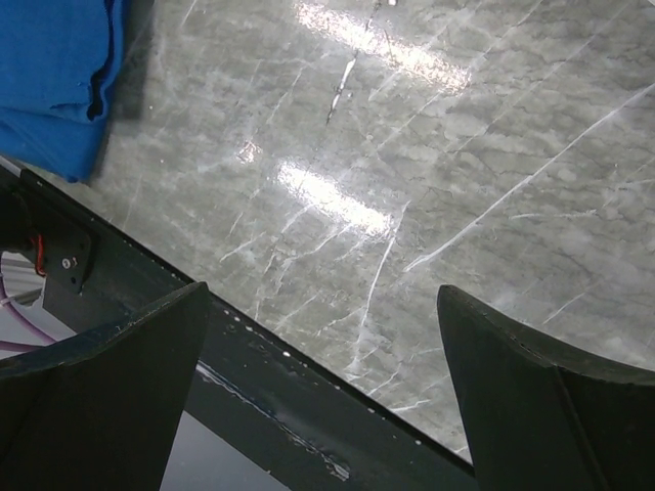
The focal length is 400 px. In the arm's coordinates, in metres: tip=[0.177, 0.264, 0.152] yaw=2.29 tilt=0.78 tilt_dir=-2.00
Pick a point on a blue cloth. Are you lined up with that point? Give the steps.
Blue cloth: at (59, 45)
Where the gripper would land if it went straight down: (406, 235)
Gap right in the image ≈ -0.270 m
Gap up in the image ≈ 0.144 m
Image right, in the arm's axes = (cos(yaw), sin(yaw)) = (cos(2.29), sin(2.29)) = (-0.659, 0.752)
Image up, in the arm's axes = (-sin(yaw), cos(yaw)) = (-0.752, -0.659)
Move = gap right × image right + gap up × image up = -0.270 × (-0.659, 0.752) + 0.144 × (-0.752, -0.659) = (0.070, -0.298) m
Goal = tip + move = (0.177, 0.264) + (0.070, -0.298) = (0.247, -0.034) m
Distance to move = √(0.070² + (-0.298)²) = 0.306 m
Lined up (within 0.02 m)? 0.306 ≥ 0.02, so no
